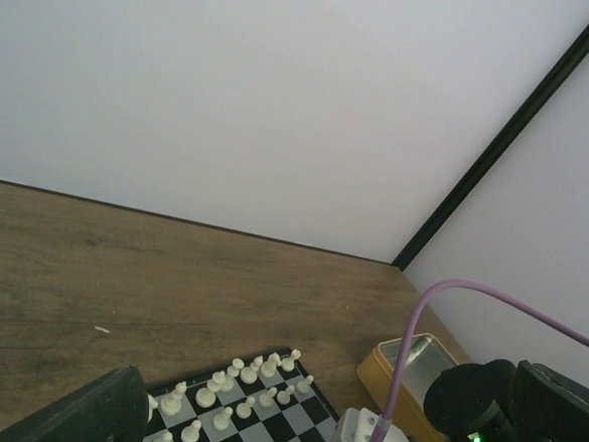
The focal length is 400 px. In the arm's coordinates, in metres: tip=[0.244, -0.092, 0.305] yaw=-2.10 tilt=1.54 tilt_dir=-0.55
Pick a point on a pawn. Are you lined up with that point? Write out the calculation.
Pawn: at (191, 432)
Spot straight below the gripper: below the picture
Error right in the picture ≈ 0.021 m
Error up in the picture ≈ 0.170 m
Picture right, in the arm's axes = (cos(yaw), sin(yaw)) = (cos(-2.10), sin(-2.10)) = (-0.505, -0.863)
Picture up, in the arm's axes = (-sin(yaw), cos(yaw)) = (0.863, -0.505)
Move = error right * picture right + error up * picture up = 0.021 * (-0.505, -0.863) + 0.170 * (0.863, -0.505) = (0.136, -0.104) m
Target = tip + move = (0.244, -0.092) + (0.136, -0.104) = (0.380, -0.196) m
Distance to move = sqrt(0.136^2 + (-0.104)^2) = 0.171 m
Lined up (within 0.02 m)? 0.171 >= 0.02, so no
